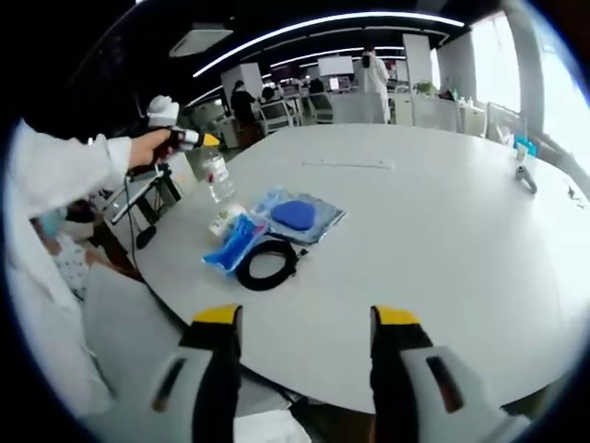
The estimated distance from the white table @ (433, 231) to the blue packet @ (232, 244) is 38.0 centimetres.
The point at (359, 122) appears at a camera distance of 146.8 centimetres.
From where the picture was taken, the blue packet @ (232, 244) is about 33.4 centimetres away.
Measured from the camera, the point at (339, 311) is 24.3 centimetres away.
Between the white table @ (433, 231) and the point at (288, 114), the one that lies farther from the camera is the point at (288, 114).
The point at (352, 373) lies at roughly 17.2 centimetres from the camera.
